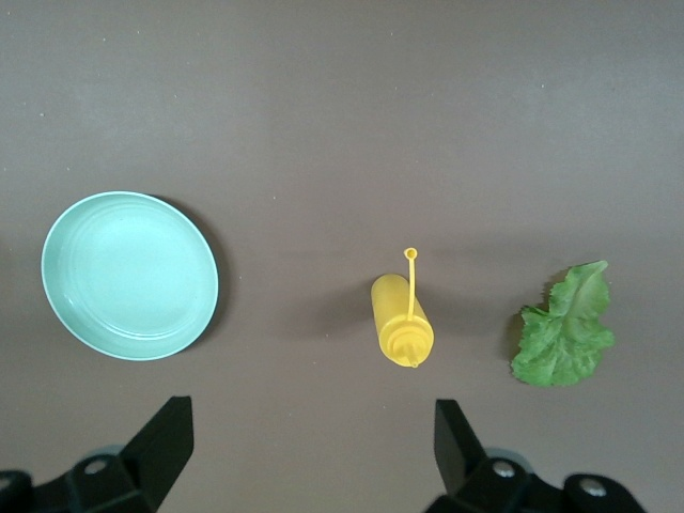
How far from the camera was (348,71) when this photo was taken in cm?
43.9

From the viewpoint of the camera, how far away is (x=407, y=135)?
45.4 cm

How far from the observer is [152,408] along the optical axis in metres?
0.529

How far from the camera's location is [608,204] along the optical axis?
473mm

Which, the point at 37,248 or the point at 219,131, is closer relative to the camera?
the point at 219,131

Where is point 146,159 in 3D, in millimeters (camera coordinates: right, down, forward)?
(-221, -110, 459)

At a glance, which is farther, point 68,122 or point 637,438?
point 637,438

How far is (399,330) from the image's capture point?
1.145 ft

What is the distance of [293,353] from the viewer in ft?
1.681

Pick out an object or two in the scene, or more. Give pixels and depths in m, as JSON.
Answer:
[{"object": "mint green plate", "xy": [129, 274], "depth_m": 0.483}, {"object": "yellow squeeze bottle", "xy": [403, 322], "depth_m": 0.352}, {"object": "green lettuce leaf", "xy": [565, 332], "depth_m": 0.497}]

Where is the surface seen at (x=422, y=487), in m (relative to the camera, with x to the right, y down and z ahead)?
(0.106, 0.313, 0.559)

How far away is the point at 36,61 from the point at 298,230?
1.079 feet

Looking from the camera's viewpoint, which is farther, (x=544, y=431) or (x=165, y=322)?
(x=544, y=431)

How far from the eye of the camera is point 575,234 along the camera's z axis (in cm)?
48.1

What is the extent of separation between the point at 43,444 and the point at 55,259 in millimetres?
264

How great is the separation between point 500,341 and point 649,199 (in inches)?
9.29

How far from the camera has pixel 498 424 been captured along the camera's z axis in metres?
0.538

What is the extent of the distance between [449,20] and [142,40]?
1.057 feet
